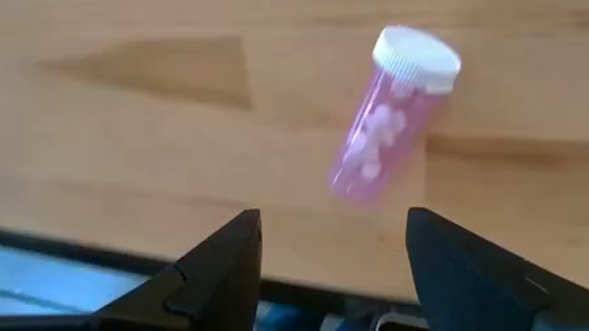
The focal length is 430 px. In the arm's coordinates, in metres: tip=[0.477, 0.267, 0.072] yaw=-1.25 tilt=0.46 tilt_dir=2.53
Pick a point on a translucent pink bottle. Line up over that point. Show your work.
Translucent pink bottle: at (416, 61)
Spot straight below the gripper: (393, 111)
Offset right in the picture ≈ 0.007 m
Offset up in the picture ≈ 0.027 m
Picture right, in the arm's axes = (cos(yaw), sin(yaw)) = (cos(-1.25), sin(-1.25)) = (0.315, -0.949)
Picture up, in the arm's axes = (-sin(yaw), cos(yaw)) = (0.949, 0.315)
Move = offset right × picture right + offset up × picture up = 0.007 × (0.315, -0.949) + 0.027 × (0.949, 0.315) = (0.028, 0.002) m
Target = tip + move = (0.477, 0.267) + (0.028, 0.002) = (0.505, 0.269) m
Distance to move = √(0.028² + 0.002²) = 0.028 m
Already lined up (within 0.02 m)? 0.028 ≥ 0.02, so no
